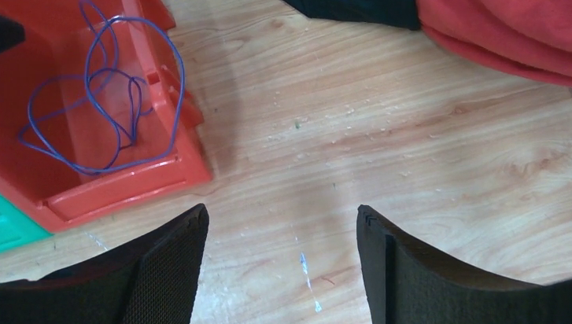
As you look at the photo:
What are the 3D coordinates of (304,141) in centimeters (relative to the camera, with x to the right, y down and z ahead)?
(1.4, -1.5, 26.2)

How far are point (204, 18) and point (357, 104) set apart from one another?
5.87 inches

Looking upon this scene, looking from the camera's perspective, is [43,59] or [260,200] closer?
[260,200]

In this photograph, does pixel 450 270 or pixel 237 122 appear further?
pixel 237 122

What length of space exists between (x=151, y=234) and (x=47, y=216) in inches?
6.67

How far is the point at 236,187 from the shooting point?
0.858 feet

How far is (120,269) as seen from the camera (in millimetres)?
78

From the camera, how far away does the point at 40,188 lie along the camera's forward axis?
0.23 metres

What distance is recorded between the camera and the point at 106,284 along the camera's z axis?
2.72 inches

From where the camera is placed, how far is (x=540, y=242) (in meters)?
0.23

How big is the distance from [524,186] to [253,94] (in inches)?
8.43

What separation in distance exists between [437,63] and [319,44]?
94mm

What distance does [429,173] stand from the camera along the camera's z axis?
0.809 ft

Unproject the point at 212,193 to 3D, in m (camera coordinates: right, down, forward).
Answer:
(-0.056, 0.025, 0.263)

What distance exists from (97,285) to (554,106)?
304 mm

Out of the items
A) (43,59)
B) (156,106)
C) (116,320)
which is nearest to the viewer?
(116,320)

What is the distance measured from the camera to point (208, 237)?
257mm

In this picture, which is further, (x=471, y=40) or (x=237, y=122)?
(x=237, y=122)

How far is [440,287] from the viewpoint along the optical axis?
0.206 ft

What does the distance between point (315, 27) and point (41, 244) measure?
280 millimetres

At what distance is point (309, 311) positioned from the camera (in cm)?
24.0

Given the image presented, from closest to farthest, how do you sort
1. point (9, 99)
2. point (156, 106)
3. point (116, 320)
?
point (116, 320) → point (156, 106) → point (9, 99)

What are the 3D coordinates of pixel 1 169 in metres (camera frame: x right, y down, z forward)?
(-0.171, 0.005, 0.207)
